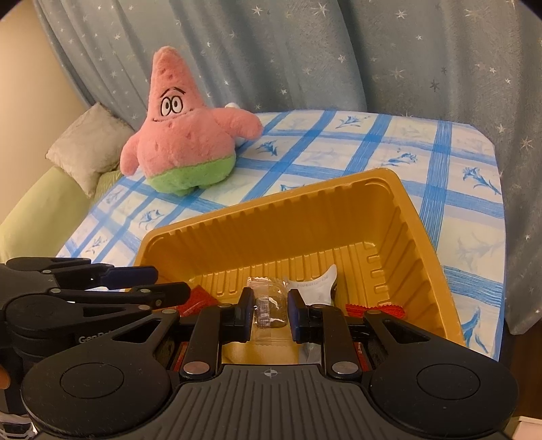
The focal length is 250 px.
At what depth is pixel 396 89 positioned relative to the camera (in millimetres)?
429

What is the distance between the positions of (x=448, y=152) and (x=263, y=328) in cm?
35.9

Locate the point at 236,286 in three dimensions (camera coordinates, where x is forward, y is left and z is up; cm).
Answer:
(26.3, 3.5, -5.5)

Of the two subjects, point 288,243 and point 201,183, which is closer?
point 288,243

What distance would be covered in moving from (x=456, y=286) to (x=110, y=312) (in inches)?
10.39

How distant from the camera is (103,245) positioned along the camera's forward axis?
16.76 inches

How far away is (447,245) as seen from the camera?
0.686 feet

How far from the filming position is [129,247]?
38.7 centimetres

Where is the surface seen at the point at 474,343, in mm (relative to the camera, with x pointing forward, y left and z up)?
(142, -167, -89)

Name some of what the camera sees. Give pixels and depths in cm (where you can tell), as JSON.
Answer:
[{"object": "clear wrapped snack", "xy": [267, 305]}, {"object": "grey cushion", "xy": [87, 146], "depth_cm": 97.9}, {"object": "red packet", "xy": [391, 311]}, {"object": "white packet", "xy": [318, 288], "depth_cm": 20.7}]

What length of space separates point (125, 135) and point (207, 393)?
139.8cm

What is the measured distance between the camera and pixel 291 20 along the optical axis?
348mm

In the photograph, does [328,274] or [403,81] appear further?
[403,81]

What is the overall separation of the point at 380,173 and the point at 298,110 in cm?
40.1

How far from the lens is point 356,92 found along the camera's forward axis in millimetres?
428

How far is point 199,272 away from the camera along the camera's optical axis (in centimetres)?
28.7

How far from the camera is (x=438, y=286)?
0.128m

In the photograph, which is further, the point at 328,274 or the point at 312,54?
the point at 312,54
